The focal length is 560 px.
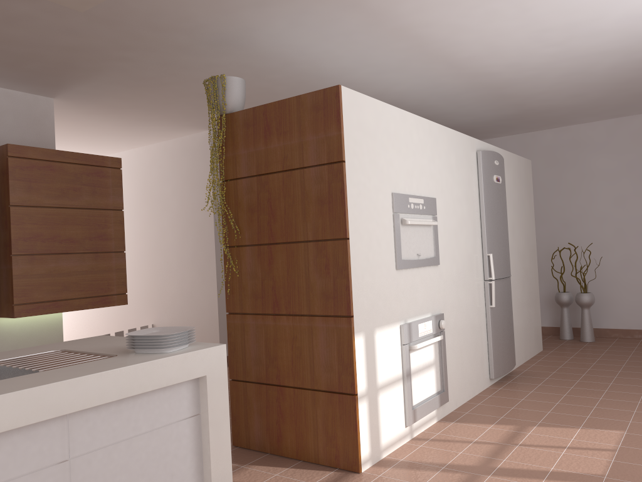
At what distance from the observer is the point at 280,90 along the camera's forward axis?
460 cm

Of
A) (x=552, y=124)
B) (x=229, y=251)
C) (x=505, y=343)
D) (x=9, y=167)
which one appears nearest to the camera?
(x=229, y=251)

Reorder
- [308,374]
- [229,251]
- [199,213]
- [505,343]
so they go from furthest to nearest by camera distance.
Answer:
[199,213] > [505,343] > [229,251] > [308,374]

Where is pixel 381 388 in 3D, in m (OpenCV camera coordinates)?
(0.33, 0.81, 3.06)

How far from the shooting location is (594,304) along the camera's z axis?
6492 millimetres

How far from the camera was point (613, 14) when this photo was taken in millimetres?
3406

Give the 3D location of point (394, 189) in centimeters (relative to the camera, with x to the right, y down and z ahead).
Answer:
(43, -30, 331)

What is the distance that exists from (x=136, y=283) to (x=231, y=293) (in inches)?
145

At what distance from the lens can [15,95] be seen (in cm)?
425

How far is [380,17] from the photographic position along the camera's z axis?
129 inches

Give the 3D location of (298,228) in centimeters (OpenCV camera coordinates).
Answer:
(-12, -7, 304)

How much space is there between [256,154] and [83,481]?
199 centimetres

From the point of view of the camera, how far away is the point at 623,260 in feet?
20.7

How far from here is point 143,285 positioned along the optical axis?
21.5 feet

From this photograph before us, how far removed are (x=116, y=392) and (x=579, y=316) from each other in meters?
6.10

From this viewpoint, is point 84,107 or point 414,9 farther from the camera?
point 84,107

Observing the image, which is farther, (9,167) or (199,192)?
(199,192)

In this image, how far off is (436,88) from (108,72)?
104 inches

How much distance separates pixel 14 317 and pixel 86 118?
2.15 metres

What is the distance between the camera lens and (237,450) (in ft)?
10.7

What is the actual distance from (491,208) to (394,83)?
1.30m

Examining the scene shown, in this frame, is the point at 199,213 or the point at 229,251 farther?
the point at 199,213

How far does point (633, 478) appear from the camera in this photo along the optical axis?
2610 mm
